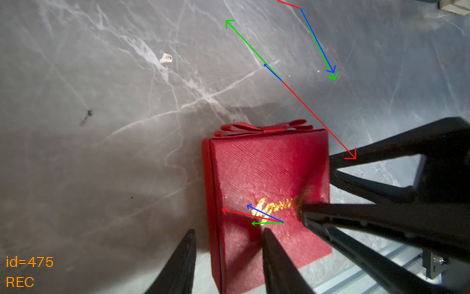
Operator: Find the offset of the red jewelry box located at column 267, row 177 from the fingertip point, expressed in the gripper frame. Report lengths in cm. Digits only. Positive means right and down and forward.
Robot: [2.2, -2.8, 1.5]
